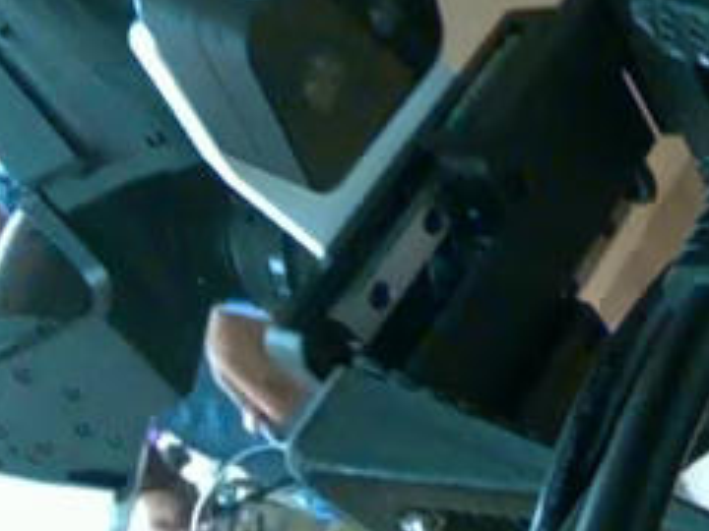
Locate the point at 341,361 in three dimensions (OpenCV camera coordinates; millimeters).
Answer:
(-2, 19, 194)

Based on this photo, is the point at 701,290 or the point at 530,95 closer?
the point at 701,290

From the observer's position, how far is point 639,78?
0.21 metres

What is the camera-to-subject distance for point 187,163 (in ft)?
0.82

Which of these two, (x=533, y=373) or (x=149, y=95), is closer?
(x=533, y=373)

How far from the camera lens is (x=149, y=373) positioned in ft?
0.92

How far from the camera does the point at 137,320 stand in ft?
0.92

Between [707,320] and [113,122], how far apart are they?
18.3 cm

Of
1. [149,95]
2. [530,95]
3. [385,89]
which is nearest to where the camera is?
[385,89]

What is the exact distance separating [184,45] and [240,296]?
0.380 feet

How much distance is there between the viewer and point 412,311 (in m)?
0.20

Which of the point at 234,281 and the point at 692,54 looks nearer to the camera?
the point at 692,54

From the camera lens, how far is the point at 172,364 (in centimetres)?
28.4

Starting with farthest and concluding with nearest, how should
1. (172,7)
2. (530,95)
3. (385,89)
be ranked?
(530,95)
(385,89)
(172,7)

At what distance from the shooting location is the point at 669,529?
13.8 centimetres

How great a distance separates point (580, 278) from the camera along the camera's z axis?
229mm

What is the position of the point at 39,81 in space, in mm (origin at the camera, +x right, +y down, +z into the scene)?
(-72, -43, 246)

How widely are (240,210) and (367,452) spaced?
0.370 ft

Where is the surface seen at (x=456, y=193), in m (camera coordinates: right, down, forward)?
(0.022, -0.015, 0.203)

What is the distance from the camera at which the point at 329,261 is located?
0.654 ft

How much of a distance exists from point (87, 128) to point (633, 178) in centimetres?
13.4

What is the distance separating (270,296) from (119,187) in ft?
0.16

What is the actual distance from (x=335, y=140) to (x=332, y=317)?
38mm
